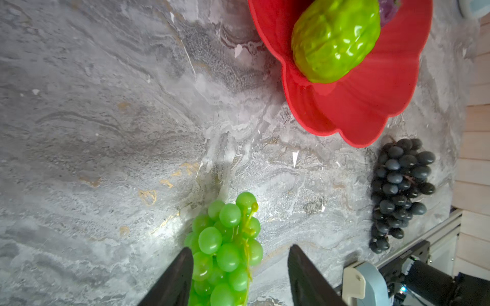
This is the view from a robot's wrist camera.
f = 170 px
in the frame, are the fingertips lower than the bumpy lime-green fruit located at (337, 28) yes
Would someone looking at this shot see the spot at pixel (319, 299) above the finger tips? no
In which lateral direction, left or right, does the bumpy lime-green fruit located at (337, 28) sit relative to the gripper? right
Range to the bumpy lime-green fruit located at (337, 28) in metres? 0.135
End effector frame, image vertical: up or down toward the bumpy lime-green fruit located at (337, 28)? up
